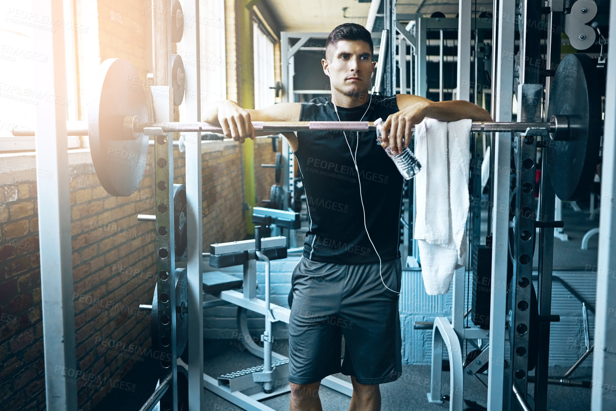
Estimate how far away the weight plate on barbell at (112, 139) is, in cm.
134.8
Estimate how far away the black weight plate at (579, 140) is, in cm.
123.9
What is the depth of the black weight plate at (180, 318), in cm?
170.8
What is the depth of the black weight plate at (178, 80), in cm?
168.2
